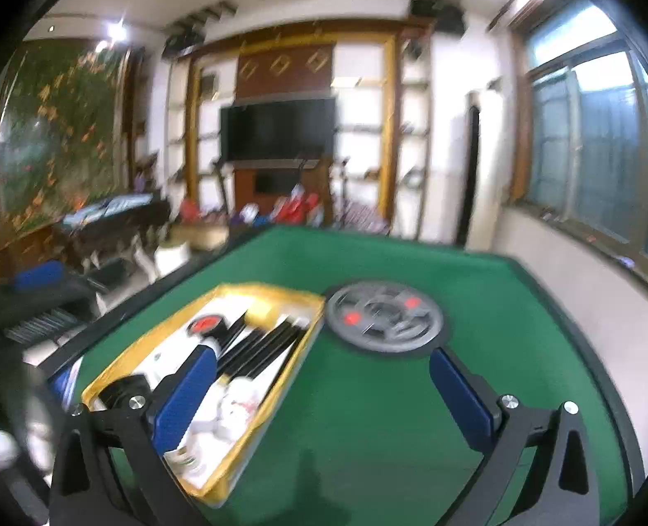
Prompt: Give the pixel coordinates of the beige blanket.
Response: There isn't a beige blanket in this view.

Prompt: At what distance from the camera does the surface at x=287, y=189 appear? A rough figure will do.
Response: The surface at x=287, y=189 sits about 2.4 m away.

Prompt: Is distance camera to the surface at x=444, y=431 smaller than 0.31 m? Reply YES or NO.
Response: YES

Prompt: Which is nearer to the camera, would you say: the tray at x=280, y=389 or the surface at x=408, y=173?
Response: The tray at x=280, y=389 is in front.

